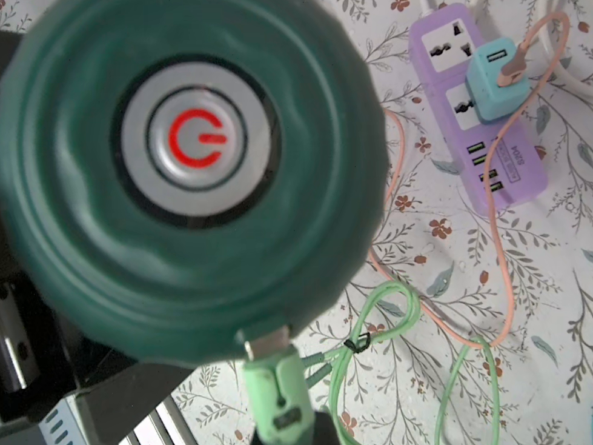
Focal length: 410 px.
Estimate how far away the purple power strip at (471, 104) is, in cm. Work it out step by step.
True span ≈ 15.8 cm
Edge pixels: (432, 13), (515, 203)
Span in the image = √((515 - 432)² + (203 - 13)²) = 207 px
Depth = focal length × true span / span in the image = 410 × 15.8 / 207 = 31.3 cm
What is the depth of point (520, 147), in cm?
30.3
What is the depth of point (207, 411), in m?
0.366
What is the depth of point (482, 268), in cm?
32.6
